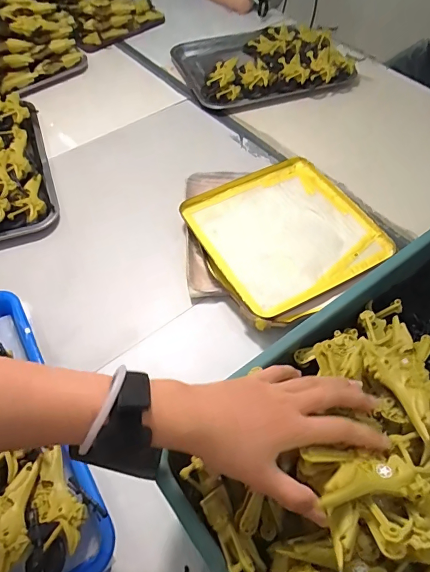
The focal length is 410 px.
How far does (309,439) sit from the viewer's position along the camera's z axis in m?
0.307

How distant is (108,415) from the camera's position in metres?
0.271

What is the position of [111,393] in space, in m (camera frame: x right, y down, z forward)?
(-0.070, 0.072, 0.277)

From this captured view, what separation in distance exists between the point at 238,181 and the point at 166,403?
17.89 inches

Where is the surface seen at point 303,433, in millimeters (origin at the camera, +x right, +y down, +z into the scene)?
(65, 109, 304)

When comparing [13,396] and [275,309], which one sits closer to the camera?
[13,396]

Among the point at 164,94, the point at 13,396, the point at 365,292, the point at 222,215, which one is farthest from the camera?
the point at 164,94

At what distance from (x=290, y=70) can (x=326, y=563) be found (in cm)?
82.1

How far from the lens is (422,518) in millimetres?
292

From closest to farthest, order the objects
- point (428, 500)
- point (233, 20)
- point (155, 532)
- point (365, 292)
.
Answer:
point (428, 500), point (155, 532), point (365, 292), point (233, 20)

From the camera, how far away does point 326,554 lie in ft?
0.994

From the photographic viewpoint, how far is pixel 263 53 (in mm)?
891

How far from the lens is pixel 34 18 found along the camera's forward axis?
77.5 centimetres

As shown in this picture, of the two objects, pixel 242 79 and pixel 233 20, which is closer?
pixel 242 79

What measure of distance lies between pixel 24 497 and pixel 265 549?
213 millimetres

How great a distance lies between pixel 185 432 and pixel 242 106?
693mm

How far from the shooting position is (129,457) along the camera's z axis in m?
0.306

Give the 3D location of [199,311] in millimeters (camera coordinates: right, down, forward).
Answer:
(-21, 35, 558)

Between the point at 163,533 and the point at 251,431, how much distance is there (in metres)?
0.202

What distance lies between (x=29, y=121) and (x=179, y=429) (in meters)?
0.673

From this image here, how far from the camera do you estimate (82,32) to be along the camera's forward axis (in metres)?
0.885

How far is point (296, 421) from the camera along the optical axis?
12.09 inches

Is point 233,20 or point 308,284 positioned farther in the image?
point 233,20
